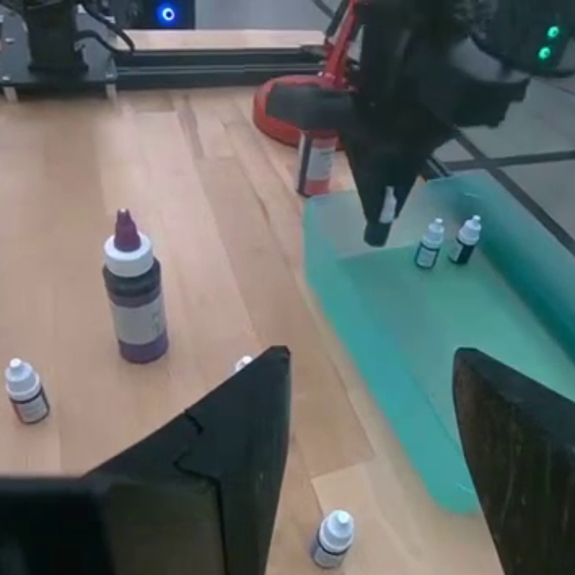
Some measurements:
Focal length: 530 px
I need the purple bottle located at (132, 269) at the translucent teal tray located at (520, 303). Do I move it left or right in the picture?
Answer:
right
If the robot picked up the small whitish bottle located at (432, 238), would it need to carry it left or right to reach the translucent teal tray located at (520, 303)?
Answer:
right
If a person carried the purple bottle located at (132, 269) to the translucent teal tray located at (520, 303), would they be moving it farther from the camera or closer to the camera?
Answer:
farther
